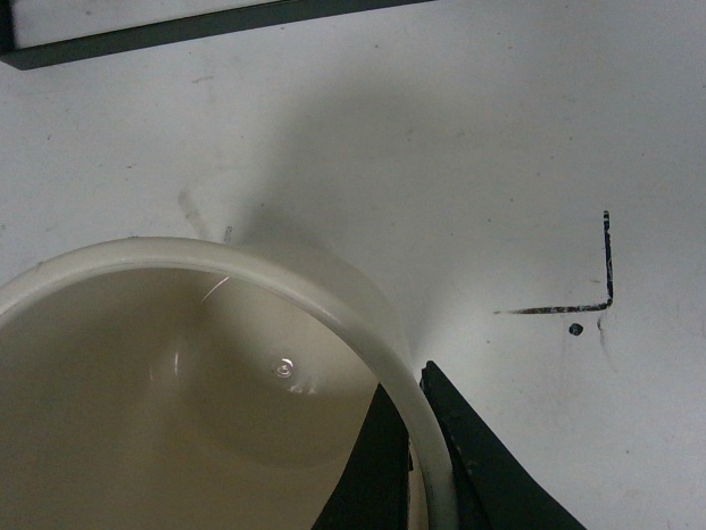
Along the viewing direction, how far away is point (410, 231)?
6.9 inches
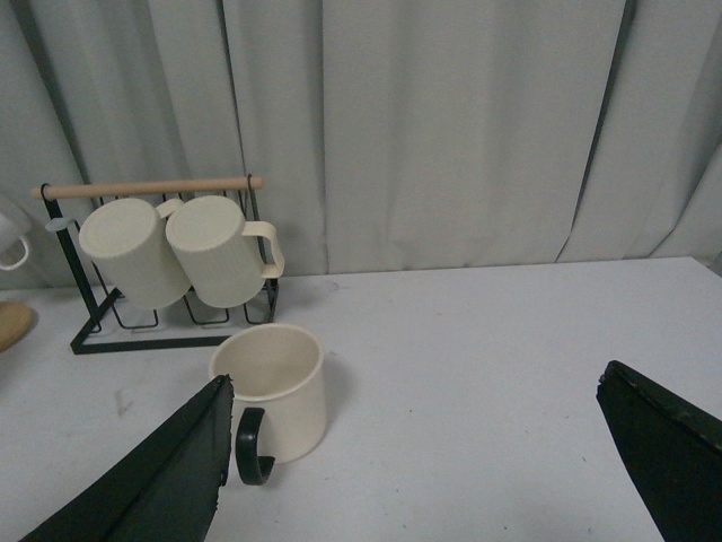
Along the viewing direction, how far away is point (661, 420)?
3.1 inches
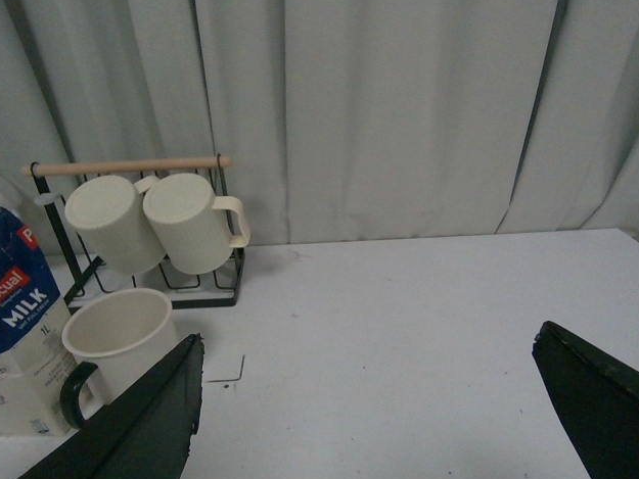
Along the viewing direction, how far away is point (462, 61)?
19.7 inches
